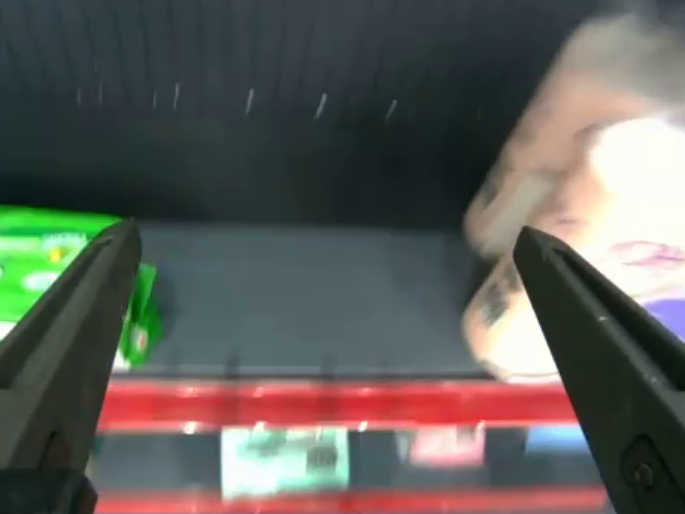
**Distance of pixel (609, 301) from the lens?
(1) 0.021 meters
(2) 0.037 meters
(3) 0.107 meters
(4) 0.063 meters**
(3) 0.107 meters

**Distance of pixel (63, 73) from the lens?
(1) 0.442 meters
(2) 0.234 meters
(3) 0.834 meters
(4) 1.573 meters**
(1) 0.442 meters

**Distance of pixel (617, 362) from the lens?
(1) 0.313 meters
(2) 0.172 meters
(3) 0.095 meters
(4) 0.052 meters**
(3) 0.095 meters

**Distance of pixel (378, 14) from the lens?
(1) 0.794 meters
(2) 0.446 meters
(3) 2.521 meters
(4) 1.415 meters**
(2) 0.446 meters

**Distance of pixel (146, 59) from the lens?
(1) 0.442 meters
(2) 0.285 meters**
(1) 0.442 meters

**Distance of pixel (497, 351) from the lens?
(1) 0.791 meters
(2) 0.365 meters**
(2) 0.365 meters

